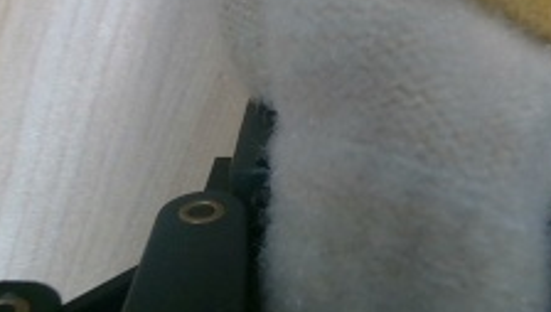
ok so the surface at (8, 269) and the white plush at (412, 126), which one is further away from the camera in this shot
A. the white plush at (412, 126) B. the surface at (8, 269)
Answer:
B
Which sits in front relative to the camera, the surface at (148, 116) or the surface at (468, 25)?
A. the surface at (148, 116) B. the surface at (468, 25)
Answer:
B
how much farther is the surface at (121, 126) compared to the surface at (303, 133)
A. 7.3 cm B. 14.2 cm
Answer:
A
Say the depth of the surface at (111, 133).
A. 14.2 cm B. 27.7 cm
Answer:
A
